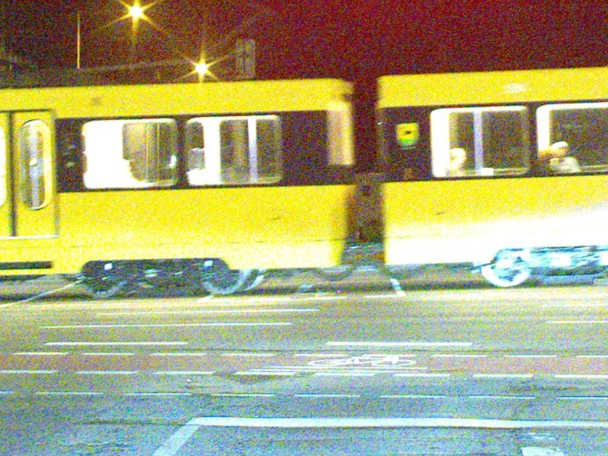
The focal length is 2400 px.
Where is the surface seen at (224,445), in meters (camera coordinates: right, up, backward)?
(-0.48, -1.30, -14.55)

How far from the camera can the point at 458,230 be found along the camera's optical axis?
124 feet

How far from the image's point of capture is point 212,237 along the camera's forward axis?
3860cm

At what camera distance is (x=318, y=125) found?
38.3 m

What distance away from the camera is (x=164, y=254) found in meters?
38.8

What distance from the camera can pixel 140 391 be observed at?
1858 centimetres

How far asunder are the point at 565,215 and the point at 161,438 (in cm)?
2328

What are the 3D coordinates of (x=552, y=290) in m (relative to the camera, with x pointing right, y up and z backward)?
(3.60, -0.91, -34.71)

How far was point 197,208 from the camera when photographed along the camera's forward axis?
127 ft

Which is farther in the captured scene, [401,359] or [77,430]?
[401,359]

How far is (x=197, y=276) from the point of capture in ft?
128

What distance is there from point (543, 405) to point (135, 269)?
22.0 meters

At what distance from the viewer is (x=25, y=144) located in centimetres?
3941

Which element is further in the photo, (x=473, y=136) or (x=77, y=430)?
(x=473, y=136)

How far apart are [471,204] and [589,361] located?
15840 mm

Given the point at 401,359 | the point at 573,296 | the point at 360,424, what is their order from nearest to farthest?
1. the point at 360,424
2. the point at 401,359
3. the point at 573,296

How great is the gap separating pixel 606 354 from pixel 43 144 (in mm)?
17540

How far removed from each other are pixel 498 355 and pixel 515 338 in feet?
8.71

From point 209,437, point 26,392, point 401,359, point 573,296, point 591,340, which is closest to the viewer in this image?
point 209,437

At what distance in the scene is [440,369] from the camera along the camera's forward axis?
21025 millimetres

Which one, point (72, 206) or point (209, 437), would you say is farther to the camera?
point (72, 206)

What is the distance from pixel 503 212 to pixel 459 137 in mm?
1354

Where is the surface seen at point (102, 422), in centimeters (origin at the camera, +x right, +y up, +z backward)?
(-134, -129, -1610)
